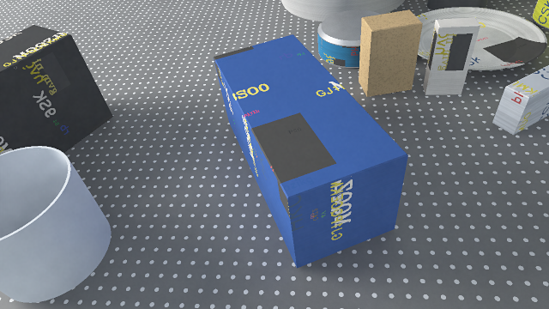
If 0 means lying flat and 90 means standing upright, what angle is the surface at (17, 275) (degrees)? 88
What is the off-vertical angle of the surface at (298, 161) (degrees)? 90
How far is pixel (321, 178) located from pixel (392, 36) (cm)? 19.6
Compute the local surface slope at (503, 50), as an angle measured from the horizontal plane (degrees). 0
